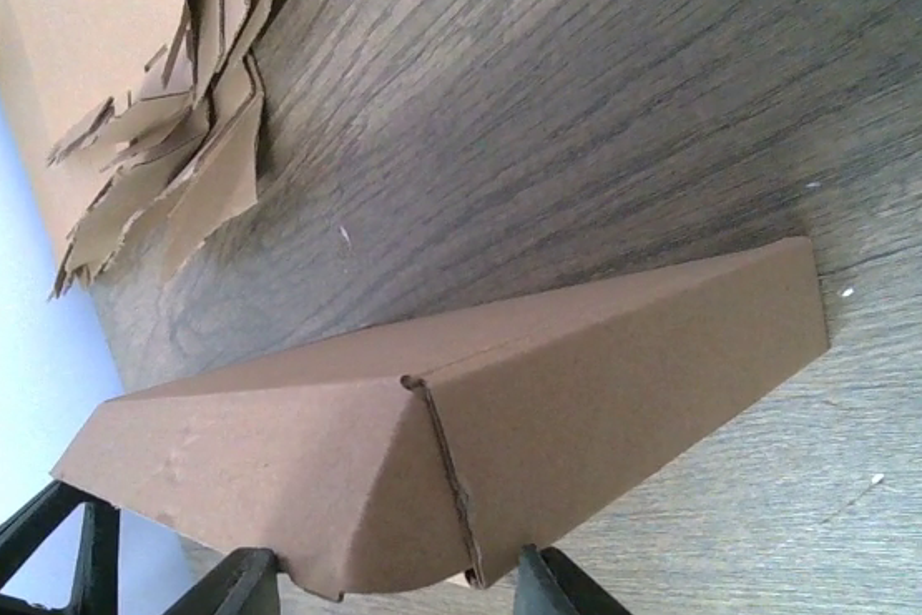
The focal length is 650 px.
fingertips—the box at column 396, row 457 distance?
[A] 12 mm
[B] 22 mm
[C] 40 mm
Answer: B
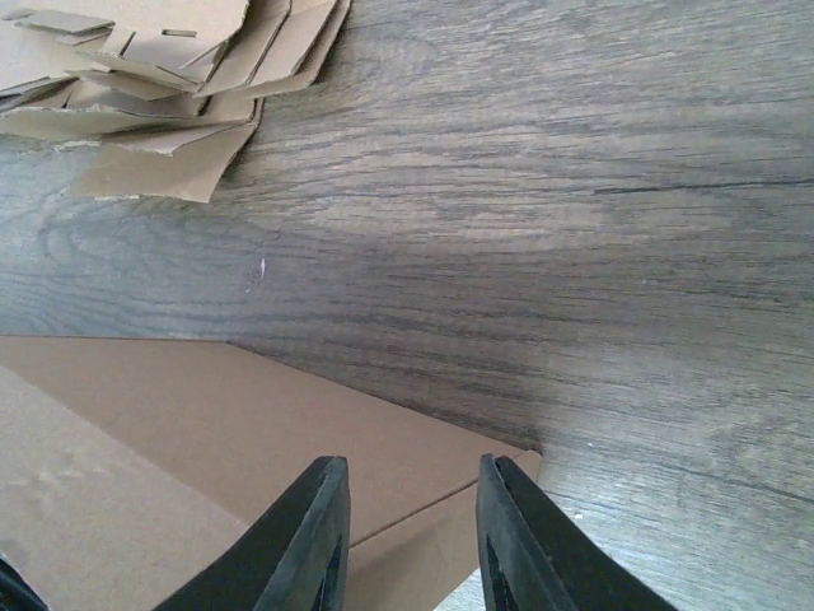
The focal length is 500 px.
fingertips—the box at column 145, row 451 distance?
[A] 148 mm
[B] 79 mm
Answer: B
